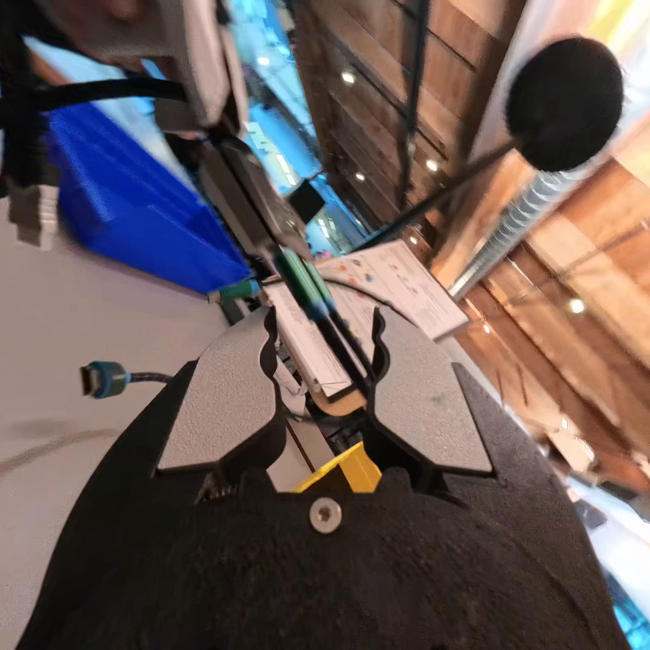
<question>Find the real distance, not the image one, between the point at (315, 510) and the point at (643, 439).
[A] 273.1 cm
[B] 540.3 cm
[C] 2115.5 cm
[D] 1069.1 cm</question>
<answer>[B] 540.3 cm</answer>
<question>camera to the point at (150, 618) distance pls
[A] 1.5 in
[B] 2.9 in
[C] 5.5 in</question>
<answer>[A] 1.5 in</answer>
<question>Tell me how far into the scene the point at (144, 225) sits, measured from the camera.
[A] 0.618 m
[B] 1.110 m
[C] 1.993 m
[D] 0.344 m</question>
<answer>[D] 0.344 m</answer>
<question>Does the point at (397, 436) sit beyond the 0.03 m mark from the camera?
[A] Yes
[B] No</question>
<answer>[A] Yes</answer>
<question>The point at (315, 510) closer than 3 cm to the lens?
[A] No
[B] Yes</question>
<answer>[A] No</answer>
